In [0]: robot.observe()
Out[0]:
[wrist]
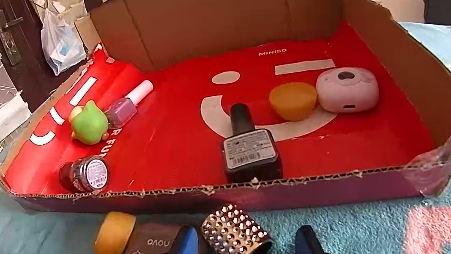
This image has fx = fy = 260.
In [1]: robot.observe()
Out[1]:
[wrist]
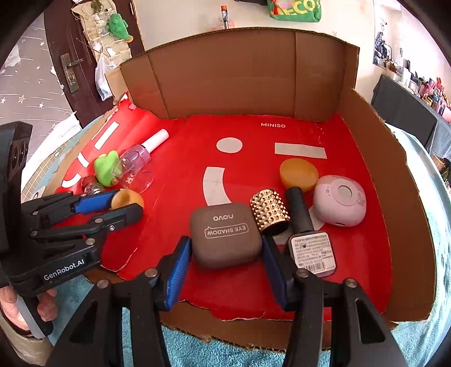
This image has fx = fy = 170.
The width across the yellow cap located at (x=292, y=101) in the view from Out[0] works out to 37 millimeters.
